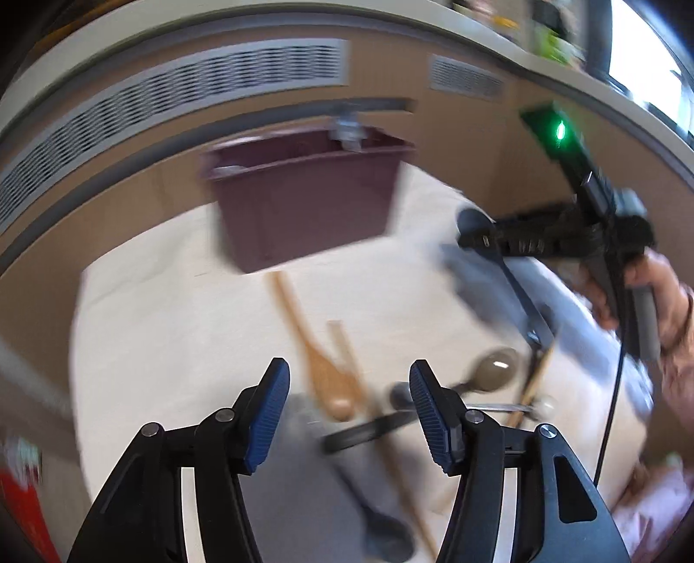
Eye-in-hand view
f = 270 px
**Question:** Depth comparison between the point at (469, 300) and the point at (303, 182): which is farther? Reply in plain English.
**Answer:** Comparing the point at (303, 182) and the point at (469, 300), the more distant object is the point at (469, 300).

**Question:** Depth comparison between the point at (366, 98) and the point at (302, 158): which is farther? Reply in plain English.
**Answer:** Comparing the point at (302, 158) and the point at (366, 98), the more distant object is the point at (366, 98).

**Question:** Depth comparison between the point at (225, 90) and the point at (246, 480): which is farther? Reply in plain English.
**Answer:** Comparing the point at (246, 480) and the point at (225, 90), the more distant object is the point at (225, 90).

